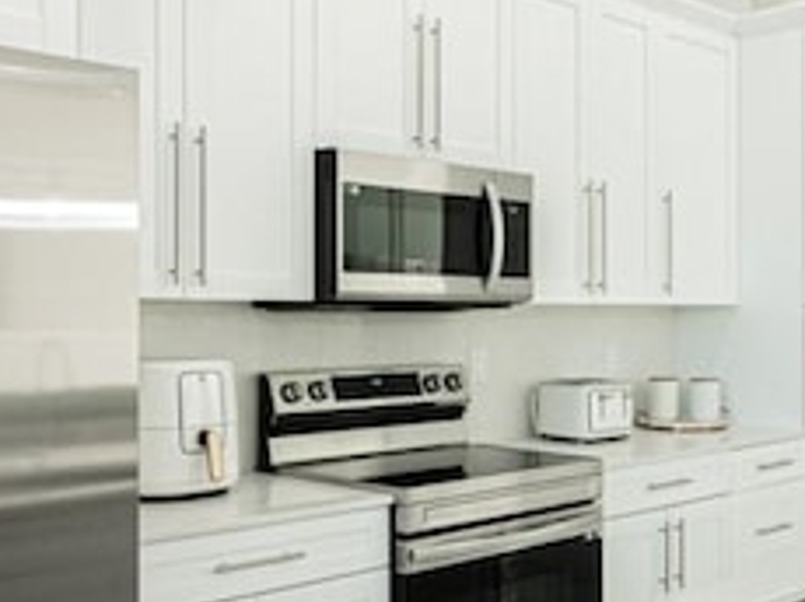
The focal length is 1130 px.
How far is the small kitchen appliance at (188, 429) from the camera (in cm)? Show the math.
Edges: (188, 360), (188, 497)
Physical size ≈ 32.0 cm
Size in the image = 497 − 360 = 137 px
Depth = focal length × physical size ÷ size in the image = 1130 × 32.0 ÷ 137 = 263.9 cm
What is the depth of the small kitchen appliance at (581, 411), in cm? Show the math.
Edges: (529, 410), (634, 410)
Physical size ≈ 36.0 cm
Size in the image = 634 − 529 = 105 px
Depth = focal length × physical size ÷ size in the image = 1130 × 36.0 ÷ 105 = 387.4 cm
